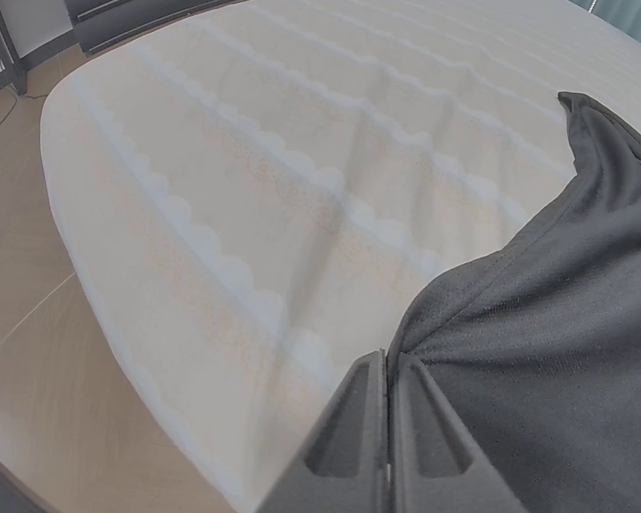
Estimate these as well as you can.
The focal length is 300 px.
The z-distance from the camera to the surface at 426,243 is 164 mm.
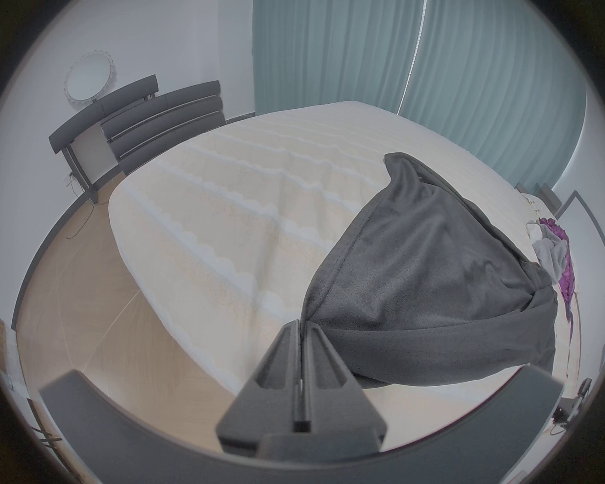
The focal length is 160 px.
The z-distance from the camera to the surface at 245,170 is 234 mm.
